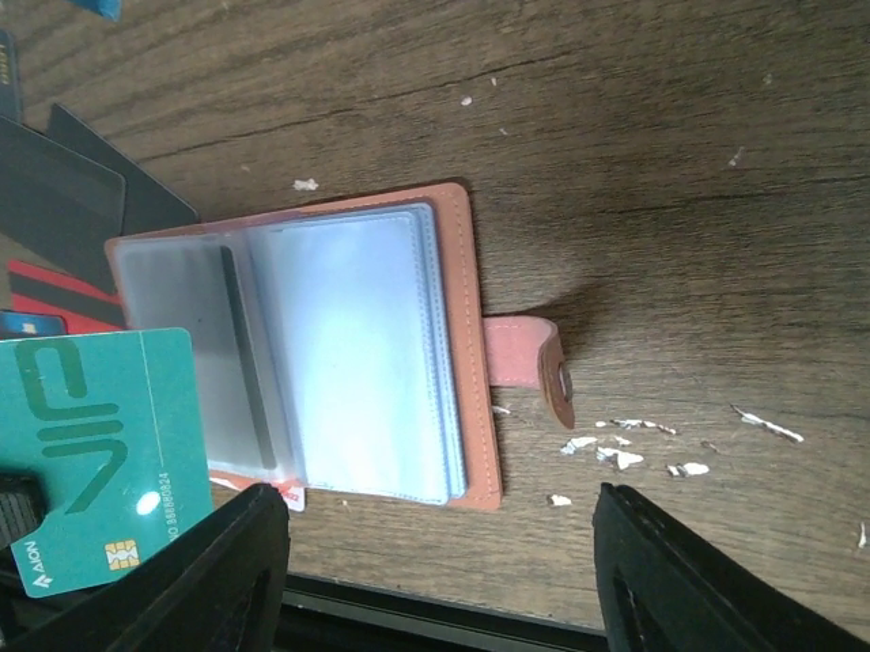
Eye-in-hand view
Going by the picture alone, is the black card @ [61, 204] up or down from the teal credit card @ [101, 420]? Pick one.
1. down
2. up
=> 2. up
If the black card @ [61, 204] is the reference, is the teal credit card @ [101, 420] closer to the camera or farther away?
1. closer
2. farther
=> 1. closer
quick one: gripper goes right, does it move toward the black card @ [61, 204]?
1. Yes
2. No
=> 2. No
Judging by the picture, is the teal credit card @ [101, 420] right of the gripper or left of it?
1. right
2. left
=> 2. left
